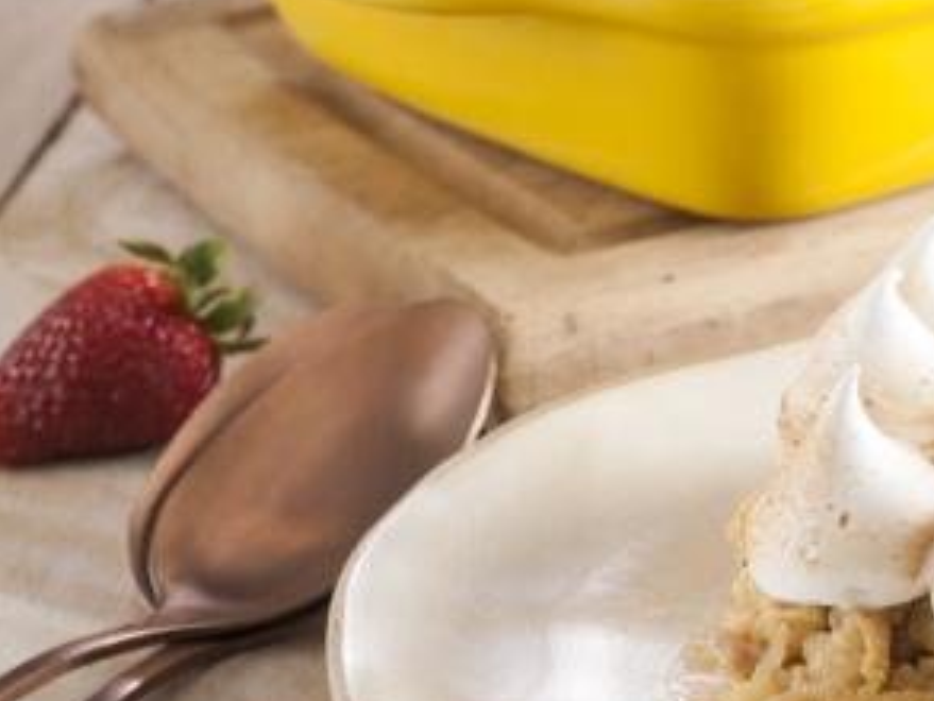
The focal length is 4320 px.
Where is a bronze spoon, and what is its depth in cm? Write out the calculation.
Position in the image: (227, 409)
Opposite edges: (129, 565), (368, 304)
Span in pixels = √((368 - 129)² + (565 - 304)²) = 354 px
True span ≈ 5.5 cm
Distance = focal length × true span / span in pixels = 4320 × 5.5 / 354 = 67.1 cm
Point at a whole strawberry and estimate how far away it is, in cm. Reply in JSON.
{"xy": [113, 361], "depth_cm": 69.6}
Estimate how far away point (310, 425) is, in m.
0.659
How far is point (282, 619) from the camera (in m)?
0.642
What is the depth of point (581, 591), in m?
0.598
